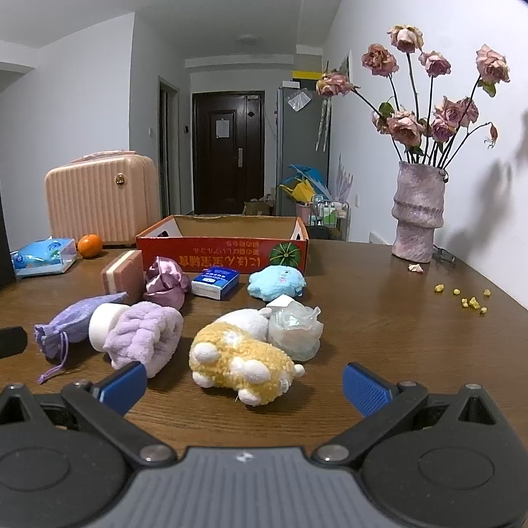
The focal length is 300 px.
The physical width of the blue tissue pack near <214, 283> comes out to 6.5 cm.
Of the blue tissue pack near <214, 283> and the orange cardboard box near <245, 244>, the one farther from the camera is the orange cardboard box.
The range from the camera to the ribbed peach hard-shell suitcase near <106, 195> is 67.7 cm.
